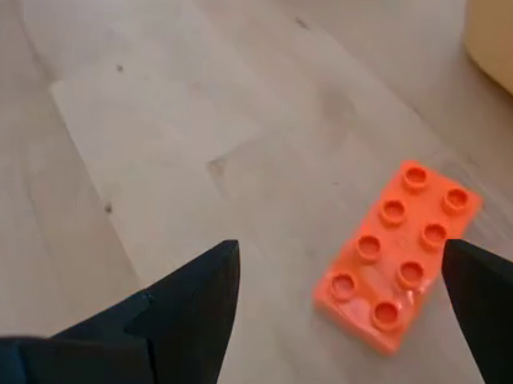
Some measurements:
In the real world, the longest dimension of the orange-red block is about 63mm.
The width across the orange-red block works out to 30mm.
